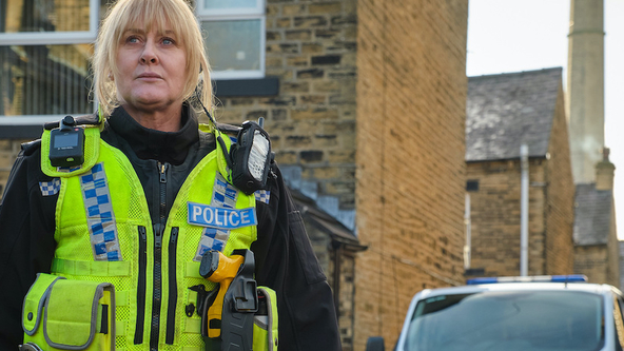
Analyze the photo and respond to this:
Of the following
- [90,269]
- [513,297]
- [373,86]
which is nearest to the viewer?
[90,269]

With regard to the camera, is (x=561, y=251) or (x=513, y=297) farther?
(x=561, y=251)

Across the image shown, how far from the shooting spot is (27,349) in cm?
231

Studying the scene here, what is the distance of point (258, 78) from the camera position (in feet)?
32.8

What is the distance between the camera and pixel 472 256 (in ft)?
78.4

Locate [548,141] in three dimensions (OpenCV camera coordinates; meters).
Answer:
(5.45, -0.77, 24.15)

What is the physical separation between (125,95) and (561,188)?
2533 cm

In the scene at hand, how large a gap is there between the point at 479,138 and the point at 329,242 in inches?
653

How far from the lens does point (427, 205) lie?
527 inches

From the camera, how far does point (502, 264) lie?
2338 cm

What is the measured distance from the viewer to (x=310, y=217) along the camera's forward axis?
914cm

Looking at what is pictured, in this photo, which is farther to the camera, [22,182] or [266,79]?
[266,79]

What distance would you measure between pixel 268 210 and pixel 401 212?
30.8 feet

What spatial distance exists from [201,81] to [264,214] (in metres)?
0.44

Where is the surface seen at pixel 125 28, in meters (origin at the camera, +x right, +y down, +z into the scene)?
(-0.46, -0.36, 2.55)

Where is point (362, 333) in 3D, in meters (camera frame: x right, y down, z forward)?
(0.50, 1.58, 10.33)

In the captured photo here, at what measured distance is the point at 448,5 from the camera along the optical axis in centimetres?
1472

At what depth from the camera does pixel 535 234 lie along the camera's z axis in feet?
76.7

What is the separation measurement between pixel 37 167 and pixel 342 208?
7526mm

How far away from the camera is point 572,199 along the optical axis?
29.4m

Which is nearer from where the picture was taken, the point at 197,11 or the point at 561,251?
the point at 197,11

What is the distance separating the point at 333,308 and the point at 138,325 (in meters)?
0.57

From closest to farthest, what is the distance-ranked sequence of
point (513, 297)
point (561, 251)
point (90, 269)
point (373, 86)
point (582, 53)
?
point (90, 269) < point (513, 297) < point (373, 86) < point (561, 251) < point (582, 53)
